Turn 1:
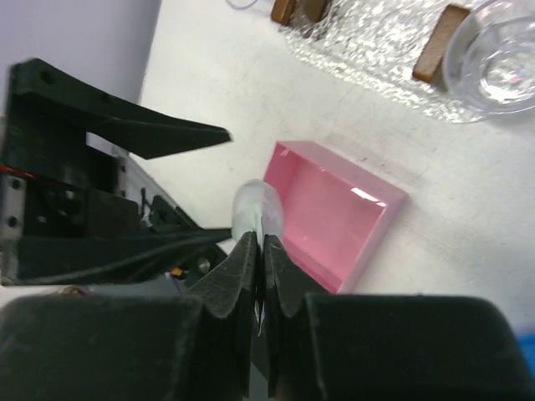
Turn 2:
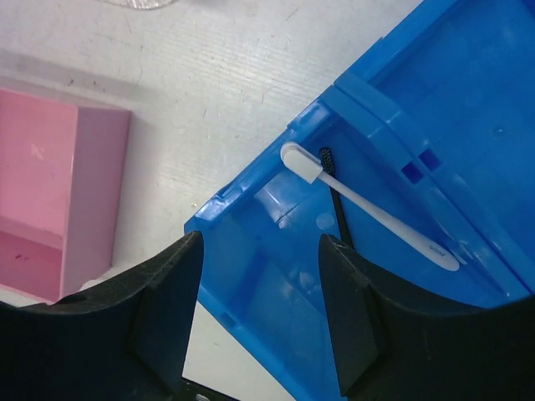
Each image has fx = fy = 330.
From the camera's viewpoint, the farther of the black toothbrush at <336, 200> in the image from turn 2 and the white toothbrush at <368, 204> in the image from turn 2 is the black toothbrush.
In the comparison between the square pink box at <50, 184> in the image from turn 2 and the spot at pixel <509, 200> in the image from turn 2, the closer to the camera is the spot at pixel <509, 200> in the image from turn 2.
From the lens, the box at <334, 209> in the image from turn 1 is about 0.43m away.
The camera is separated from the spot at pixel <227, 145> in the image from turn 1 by 0.54m.
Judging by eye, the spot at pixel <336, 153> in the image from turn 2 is 0.28m from the camera.
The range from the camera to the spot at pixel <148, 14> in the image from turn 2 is 0.28m.
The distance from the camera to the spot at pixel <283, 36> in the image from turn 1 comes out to 0.45m.
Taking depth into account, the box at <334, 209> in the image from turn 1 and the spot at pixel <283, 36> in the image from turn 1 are 0.25m apart.
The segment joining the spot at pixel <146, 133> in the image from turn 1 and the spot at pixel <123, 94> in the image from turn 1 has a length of 0.58m.
